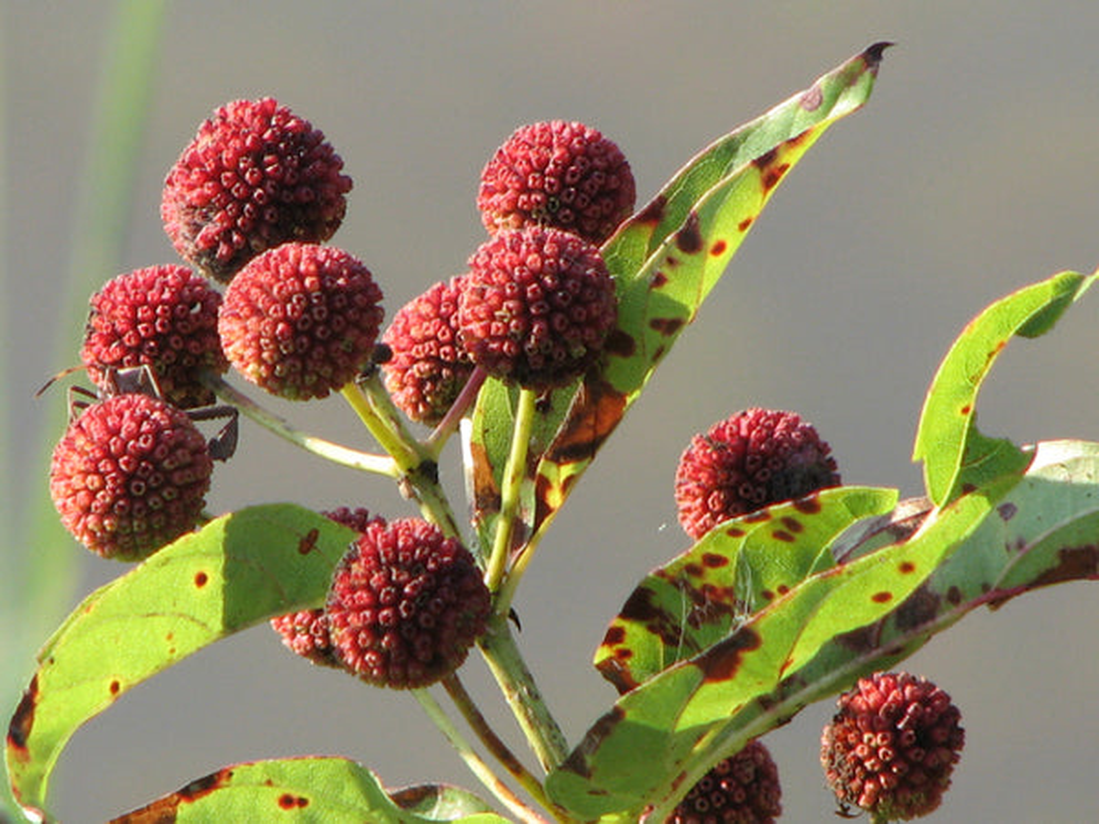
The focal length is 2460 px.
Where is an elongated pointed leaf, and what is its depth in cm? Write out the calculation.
Pixel: (662, 286)
Endpoints: (478, 528), (878, 44)
Apparent span = √((878 - 478)² + (528 - 44)²) = 628 px
Real span ≈ 6.7 cm
Depth = focal length · real span / apparent span = 2460 · 6.7 / 628 = 26.2 cm
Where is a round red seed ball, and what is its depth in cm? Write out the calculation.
Pixel: (251, 187)
Endpoints: (167, 231), (330, 145)
Apparent span = √((330 - 167)² + (231 - 145)²) = 184 px
Real span ≈ 2.1 cm
Depth = focal length · real span / apparent span = 2460 · 2.1 / 184 = 28.1 cm
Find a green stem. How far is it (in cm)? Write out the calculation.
Pixel: (511, 487)
Endpoints: (491, 592), (528, 389)
Apparent span = √((528 - 491)² + (592 - 389)²) = 206 px
Real span ≈ 2.2 cm
Depth = focal length · real span / apparent span = 2460 · 2.2 / 206 = 26.3 cm
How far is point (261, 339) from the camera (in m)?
0.257
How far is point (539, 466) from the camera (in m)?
0.269
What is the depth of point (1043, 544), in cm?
25.2
